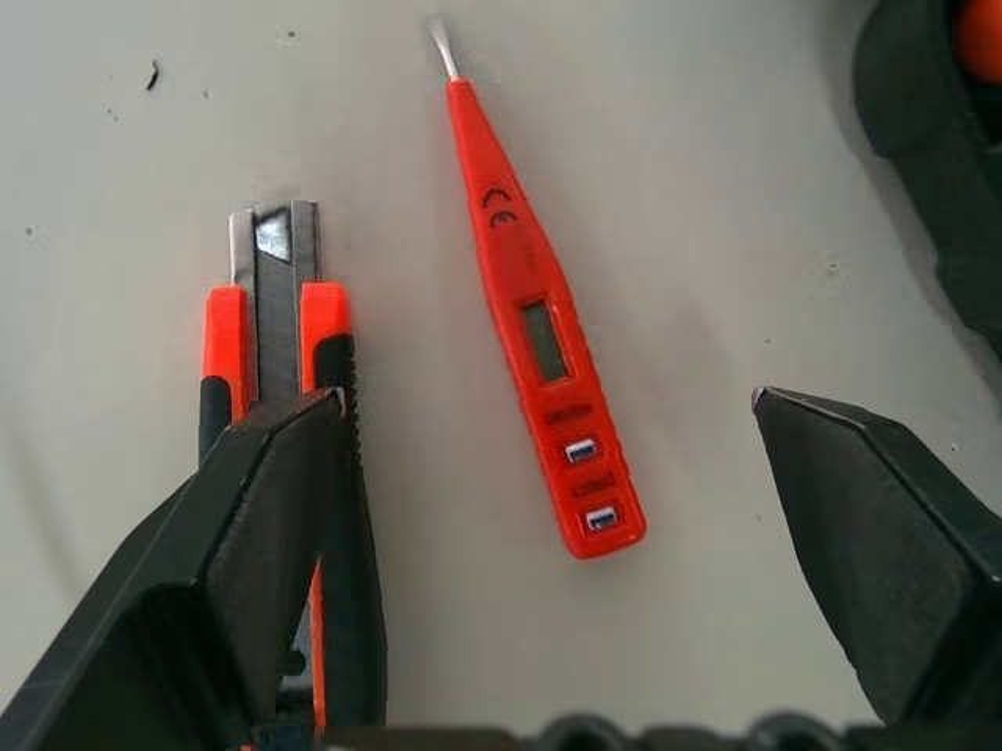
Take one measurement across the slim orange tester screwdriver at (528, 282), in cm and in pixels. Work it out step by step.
Actual span ≈ 1.7 cm
Edges: (488, 296), (560, 272)
Span in pixels = √((560 − 488)² + (296 − 272)²) = 76 px
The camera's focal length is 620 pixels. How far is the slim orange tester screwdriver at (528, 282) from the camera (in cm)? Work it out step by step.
Distance = focal length × actual span / span in pixels = 620 × 1.7 / 76 = 13.9 cm
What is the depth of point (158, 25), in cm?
13.9
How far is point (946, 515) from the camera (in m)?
0.06
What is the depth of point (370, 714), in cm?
12.3
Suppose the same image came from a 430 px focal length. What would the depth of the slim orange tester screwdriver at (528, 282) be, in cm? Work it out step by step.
Distance = focal length × actual span / span in pixels = 430 × 1.7 / 76 = 9.6 cm
